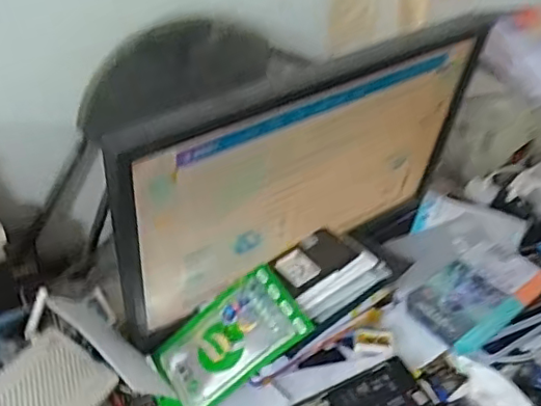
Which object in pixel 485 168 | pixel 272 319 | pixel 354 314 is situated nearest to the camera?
pixel 272 319

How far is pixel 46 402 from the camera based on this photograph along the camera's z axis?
59.9cm

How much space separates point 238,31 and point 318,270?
294mm

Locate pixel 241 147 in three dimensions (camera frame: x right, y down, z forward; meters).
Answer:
(-0.026, -0.049, 0.558)

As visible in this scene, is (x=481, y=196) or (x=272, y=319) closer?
(x=272, y=319)

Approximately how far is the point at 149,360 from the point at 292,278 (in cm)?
17.9

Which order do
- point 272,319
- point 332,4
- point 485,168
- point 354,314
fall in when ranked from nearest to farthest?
point 272,319 → point 354,314 → point 332,4 → point 485,168

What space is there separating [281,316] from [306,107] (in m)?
0.216

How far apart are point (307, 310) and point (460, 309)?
7.38 inches

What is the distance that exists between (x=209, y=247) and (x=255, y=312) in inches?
3.30

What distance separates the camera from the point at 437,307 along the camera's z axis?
0.700 metres

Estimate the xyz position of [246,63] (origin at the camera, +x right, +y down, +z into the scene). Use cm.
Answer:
(-2.8, -16.6, 74.5)

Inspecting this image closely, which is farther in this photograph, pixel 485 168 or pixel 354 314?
pixel 485 168

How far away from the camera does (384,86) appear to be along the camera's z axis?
0.646 m

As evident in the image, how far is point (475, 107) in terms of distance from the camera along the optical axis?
917mm

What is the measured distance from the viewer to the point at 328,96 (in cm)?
59.6

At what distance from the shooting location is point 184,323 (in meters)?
0.673

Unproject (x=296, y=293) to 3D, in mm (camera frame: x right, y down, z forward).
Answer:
(29, 100, 681)

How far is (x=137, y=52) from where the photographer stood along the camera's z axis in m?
0.700

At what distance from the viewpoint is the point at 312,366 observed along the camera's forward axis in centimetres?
72.2

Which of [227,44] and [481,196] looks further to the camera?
[481,196]

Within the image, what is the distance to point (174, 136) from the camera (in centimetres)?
50.5

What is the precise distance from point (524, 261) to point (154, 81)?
1.642 feet
